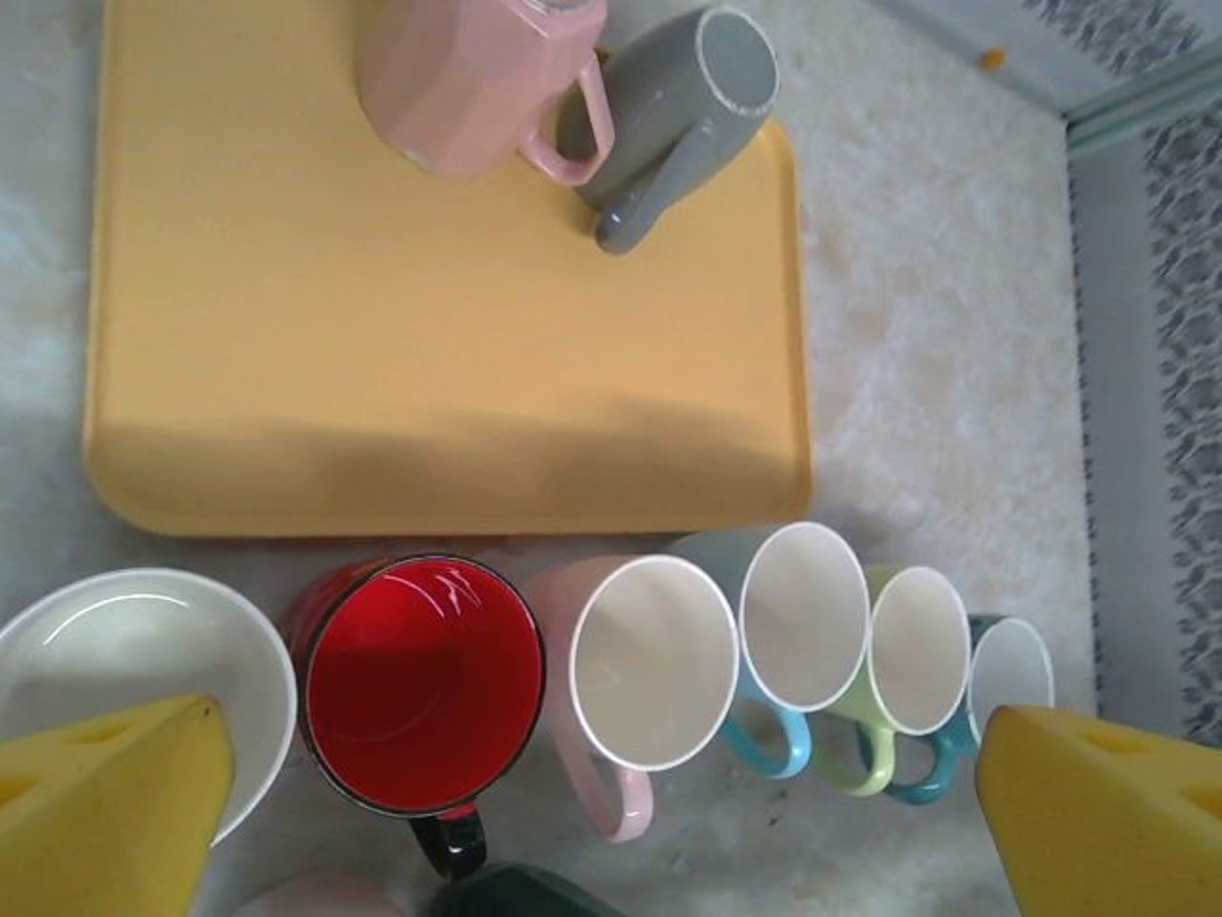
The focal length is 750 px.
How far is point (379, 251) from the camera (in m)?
0.349
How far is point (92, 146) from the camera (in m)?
0.294
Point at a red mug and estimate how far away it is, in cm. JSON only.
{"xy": [417, 650], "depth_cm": 33.2}
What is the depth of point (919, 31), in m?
0.630
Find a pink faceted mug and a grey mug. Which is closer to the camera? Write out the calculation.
Pink faceted mug: pixel (461, 77), depth ≈ 30.0 cm
Grey mug: pixel (694, 86), depth ≈ 33.4 cm
Depths: 30.0 < 33.4
Closer to the camera: pink faceted mug
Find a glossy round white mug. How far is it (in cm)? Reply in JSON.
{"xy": [125, 639], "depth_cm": 28.0}
